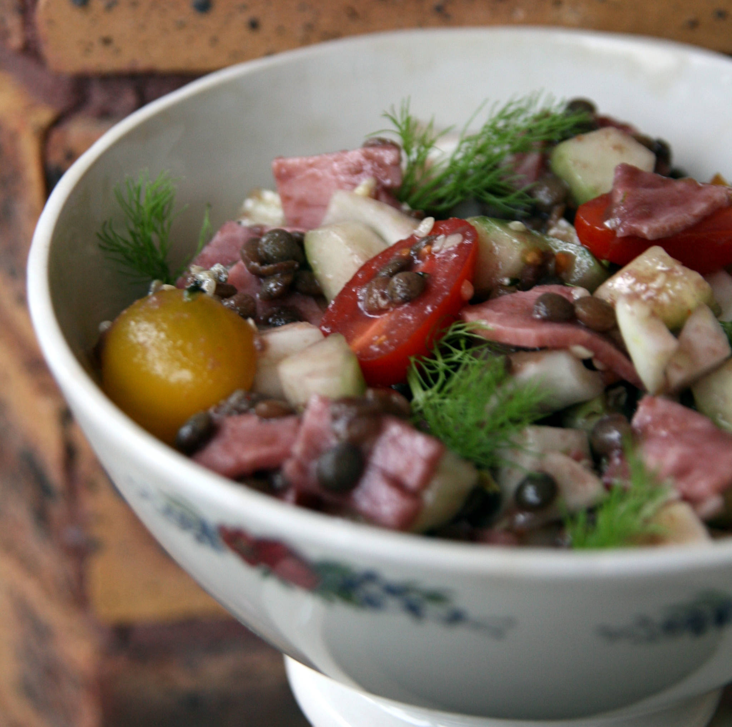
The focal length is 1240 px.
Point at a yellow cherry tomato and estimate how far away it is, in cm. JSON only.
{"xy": [175, 359], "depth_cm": 20.0}
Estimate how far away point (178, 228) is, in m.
0.250
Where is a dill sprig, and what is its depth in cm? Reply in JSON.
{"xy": [478, 155], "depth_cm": 24.3}
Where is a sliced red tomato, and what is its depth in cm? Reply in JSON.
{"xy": [413, 316], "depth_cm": 20.5}
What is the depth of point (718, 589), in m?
0.162
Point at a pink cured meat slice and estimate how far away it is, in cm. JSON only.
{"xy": [543, 332], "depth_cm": 19.9}
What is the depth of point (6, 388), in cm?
32.5
